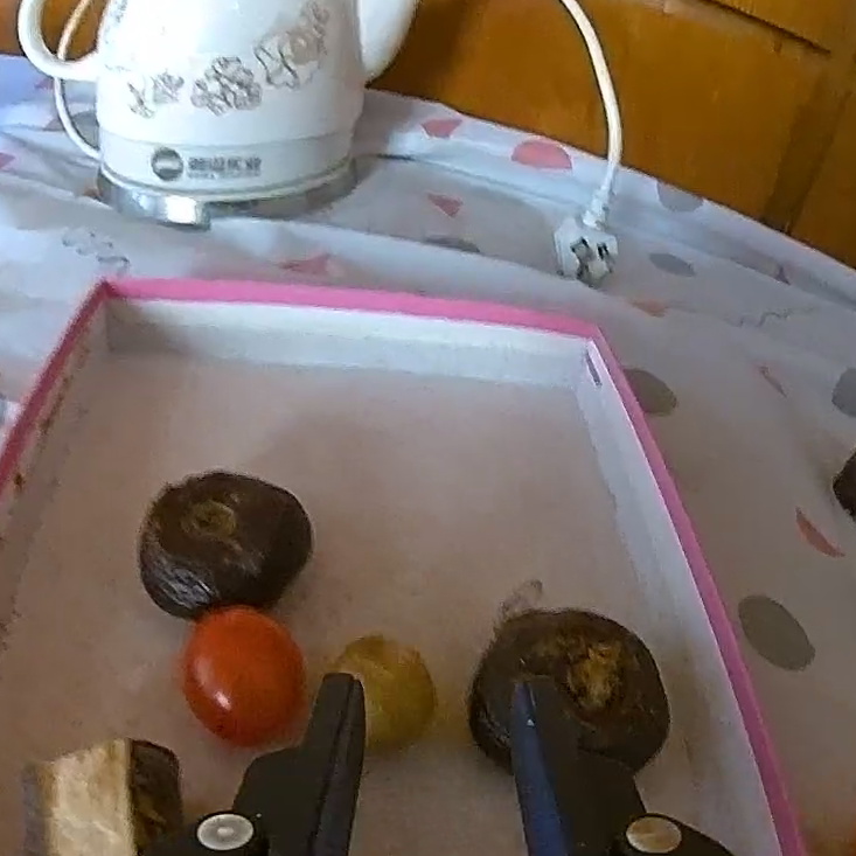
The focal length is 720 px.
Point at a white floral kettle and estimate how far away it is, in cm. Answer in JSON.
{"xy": [241, 42], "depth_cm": 27.2}
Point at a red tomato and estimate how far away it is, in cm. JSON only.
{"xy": [241, 663], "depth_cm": 14.3}
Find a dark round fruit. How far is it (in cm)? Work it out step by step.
Location: (221, 537)
Opposite edges: (139, 553), (311, 531)
Size in pixels = sqrt((311 - 139)**2 + (553 - 531)**2) = 173 px
Physical size ~ 4.3 cm
Distance = focal length * physical size / size in pixels = 720 * 4.3 / 173 = 17.9 cm
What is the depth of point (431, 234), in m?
0.356
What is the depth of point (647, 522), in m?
0.212
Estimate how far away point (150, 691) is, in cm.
15.9
